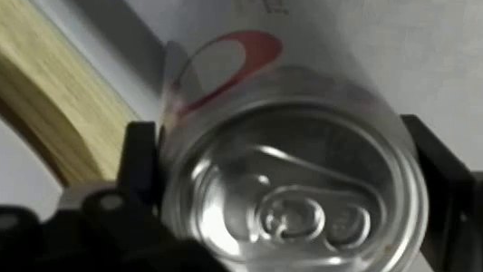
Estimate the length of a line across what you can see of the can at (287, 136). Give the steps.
Real span ≈ 5.2 cm
Edges: (161, 136), (409, 136)
Apparent span = 409 − 161 = 248 px
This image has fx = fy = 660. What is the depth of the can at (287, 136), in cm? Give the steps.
Depth = focal length × real span / apparent span = 660 × 5.2 / 248 = 13.8 cm
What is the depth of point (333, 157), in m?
0.136
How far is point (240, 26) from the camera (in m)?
0.172
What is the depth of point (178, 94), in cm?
16.0
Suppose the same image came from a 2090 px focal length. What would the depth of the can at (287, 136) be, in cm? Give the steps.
Depth = focal length × real span / apparent span = 2090 × 5.2 / 248 = 43.8 cm
